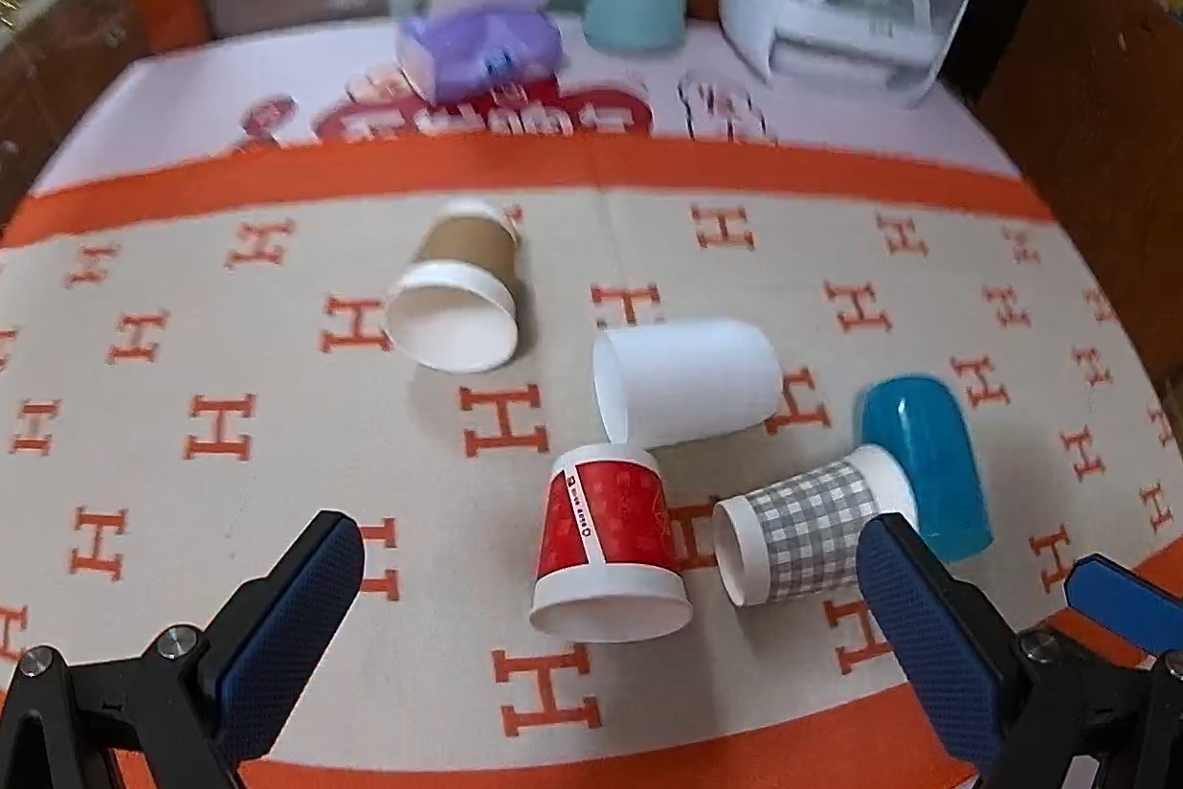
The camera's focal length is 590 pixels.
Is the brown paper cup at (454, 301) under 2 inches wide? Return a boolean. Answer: false
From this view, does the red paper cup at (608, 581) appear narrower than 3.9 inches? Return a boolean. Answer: true
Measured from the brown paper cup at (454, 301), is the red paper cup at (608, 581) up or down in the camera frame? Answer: down
